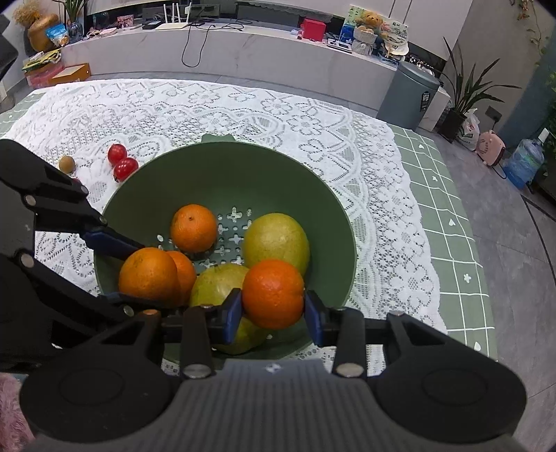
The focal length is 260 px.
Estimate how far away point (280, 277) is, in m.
0.134
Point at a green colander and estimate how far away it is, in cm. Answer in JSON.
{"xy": [242, 181], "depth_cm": 26.1}
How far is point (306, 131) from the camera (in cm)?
40.9
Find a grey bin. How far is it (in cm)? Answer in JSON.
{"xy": [412, 90], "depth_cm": 104.7}
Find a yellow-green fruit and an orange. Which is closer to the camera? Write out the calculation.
Yellow-green fruit: at (275, 236), depth: about 20.8 cm
Orange: at (273, 284), depth: about 13.2 cm
Depths: 13.2 < 20.8
Closer: orange
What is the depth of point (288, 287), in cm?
13.3
